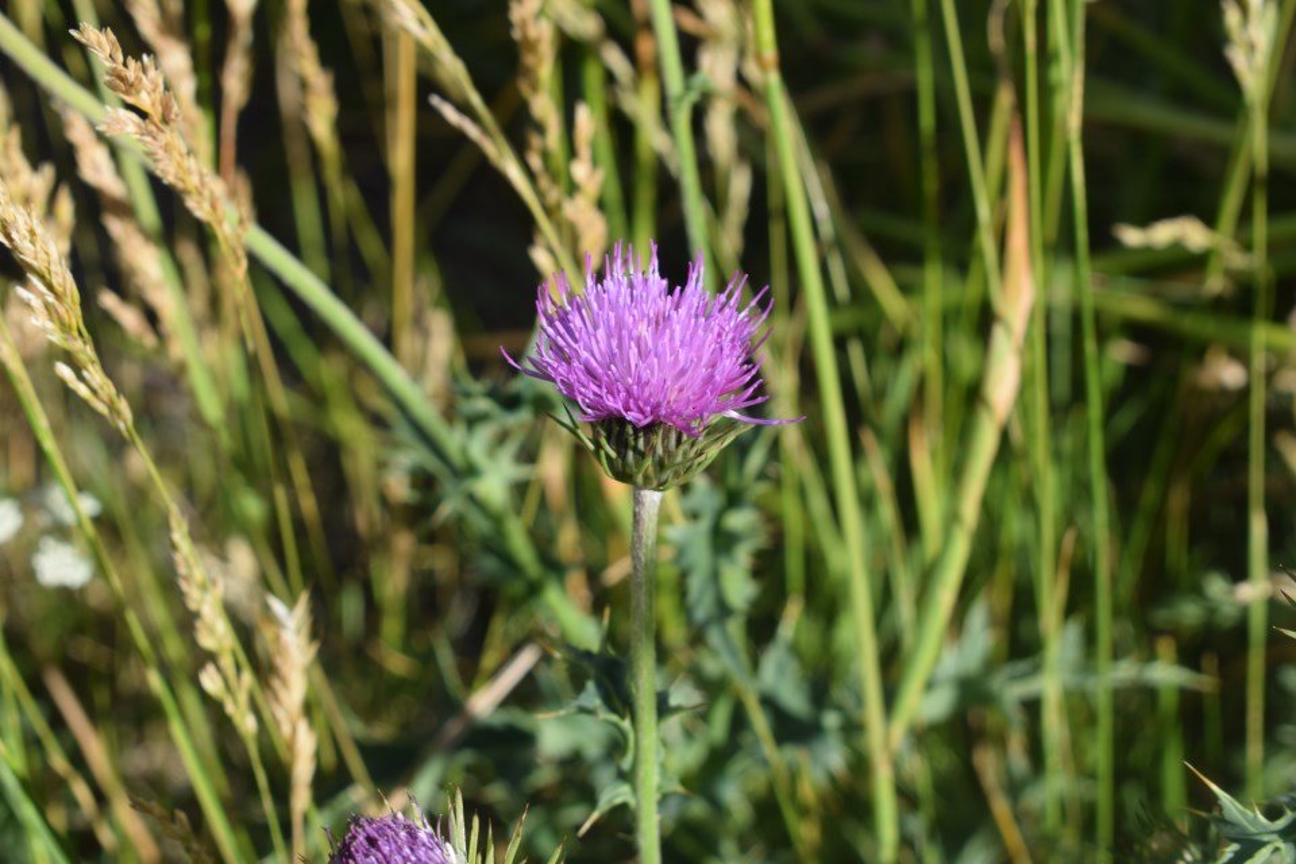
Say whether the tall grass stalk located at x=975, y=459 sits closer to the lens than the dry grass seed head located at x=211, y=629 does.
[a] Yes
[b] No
[b]

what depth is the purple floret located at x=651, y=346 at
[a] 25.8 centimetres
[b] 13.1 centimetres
[a]

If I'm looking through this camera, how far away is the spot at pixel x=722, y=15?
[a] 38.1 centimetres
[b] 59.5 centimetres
[a]

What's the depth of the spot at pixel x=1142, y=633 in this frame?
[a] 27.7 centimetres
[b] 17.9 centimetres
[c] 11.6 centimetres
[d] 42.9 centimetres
[d]

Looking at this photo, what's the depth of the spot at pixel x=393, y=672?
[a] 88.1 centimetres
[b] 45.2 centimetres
[b]

